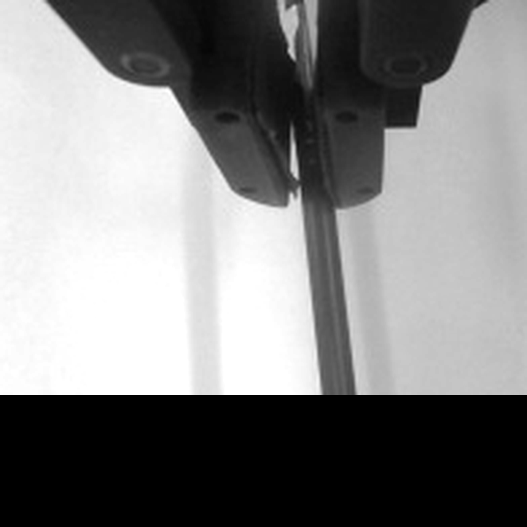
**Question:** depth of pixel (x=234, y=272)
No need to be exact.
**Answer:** 0.15 meters.

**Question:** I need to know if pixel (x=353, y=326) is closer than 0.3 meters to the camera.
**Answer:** Yes.

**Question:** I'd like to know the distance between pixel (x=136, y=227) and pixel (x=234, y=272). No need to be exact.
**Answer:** 0.03 meters.

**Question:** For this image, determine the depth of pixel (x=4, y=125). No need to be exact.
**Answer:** 0.15 meters.

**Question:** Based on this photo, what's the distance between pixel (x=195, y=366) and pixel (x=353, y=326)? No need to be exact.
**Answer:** 0.04 meters.

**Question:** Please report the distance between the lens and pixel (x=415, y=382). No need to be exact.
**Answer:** 0.14 meters.

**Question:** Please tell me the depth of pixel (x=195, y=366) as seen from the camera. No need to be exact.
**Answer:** 0.15 meters.

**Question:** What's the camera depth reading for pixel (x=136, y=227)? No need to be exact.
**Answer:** 0.15 meters.

